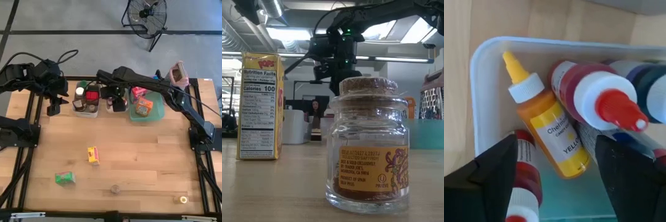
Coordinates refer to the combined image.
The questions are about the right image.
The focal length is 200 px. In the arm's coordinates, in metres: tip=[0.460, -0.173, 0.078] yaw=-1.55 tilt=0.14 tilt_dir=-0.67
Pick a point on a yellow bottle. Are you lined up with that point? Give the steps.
Yellow bottle: at (550, 133)
Spot straight below the gripper: (547, 116)
Error right in the picture: about 0.003 m
Error up in the picture: about -0.014 m
Picture right, in the arm's axes = (cos(yaw), sin(yaw)) = (cos(-1.55), sin(-1.55)) = (0.021, -1.000)
Picture up, in the arm's axes = (-sin(yaw), cos(yaw)) = (1.000, 0.021)
Move = error right * picture right + error up * picture up = 0.003 * (0.021, -1.000) + (-0.014) * (1.000, 0.021) = (-0.014, -0.003) m
New position = tip + move = (0.460, -0.173) + (-0.014, -0.003) = (0.446, -0.176) m
Length of the move = sqrt((-0.014)^2 + (-0.003)^2) = 0.014 m
Lined up (within 0.02 m)? 0.014 < 0.02, so yes
